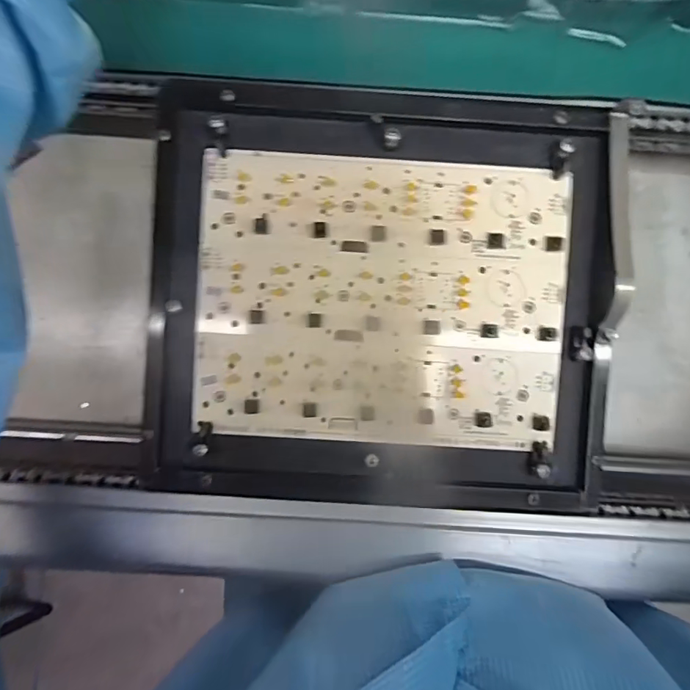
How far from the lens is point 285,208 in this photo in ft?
0.947

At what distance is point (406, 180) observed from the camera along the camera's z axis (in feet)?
0.949

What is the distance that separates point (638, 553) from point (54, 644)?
3.802 feet

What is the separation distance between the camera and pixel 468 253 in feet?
0.950

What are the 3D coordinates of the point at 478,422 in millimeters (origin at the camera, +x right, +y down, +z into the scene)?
(80, 47, 293)

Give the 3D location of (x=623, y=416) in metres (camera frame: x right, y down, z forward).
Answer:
(0.228, 0.059, 0.400)

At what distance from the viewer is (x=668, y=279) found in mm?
399

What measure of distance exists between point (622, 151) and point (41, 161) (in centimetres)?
41.6

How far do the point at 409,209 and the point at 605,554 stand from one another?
9.17 inches

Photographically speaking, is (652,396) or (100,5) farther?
(652,396)

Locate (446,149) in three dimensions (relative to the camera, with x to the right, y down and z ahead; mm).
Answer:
(63, -121, 302)

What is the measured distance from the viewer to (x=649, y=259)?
401mm

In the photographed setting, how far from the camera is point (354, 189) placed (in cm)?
28.9

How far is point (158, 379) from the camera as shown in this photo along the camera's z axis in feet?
0.937

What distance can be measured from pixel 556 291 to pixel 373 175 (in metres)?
0.128

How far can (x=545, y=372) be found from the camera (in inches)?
11.50

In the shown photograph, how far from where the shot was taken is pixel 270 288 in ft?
0.949

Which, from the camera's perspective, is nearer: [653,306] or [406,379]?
[406,379]

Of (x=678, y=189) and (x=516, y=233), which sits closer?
(x=516, y=233)

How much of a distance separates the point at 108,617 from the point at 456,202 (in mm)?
1144

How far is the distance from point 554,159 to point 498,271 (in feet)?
0.237
